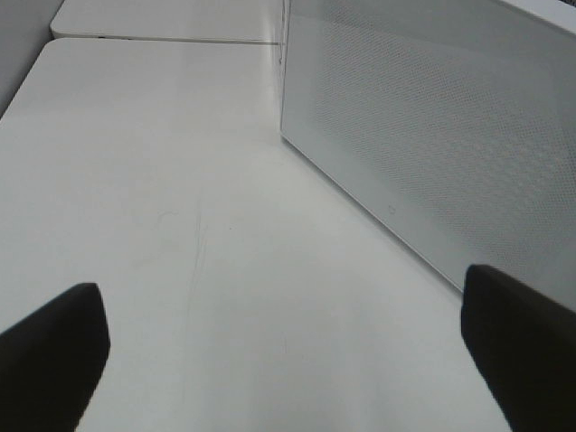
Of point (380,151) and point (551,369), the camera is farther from point (380,151).
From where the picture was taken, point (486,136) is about 312 millimeters away.
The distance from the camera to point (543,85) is 265 millimeters.
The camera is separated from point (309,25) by 402 millimeters.
